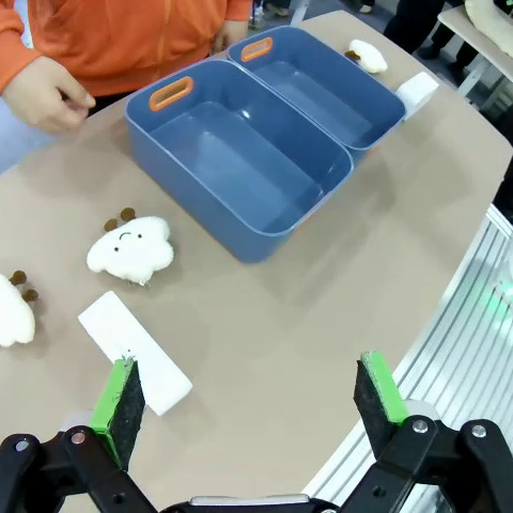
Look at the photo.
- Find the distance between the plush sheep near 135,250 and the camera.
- 437 millimeters
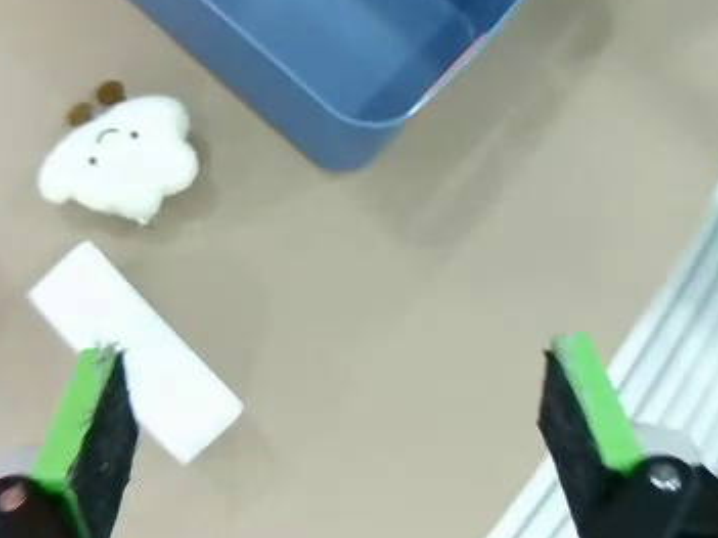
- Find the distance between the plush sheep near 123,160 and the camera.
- 456 millimeters
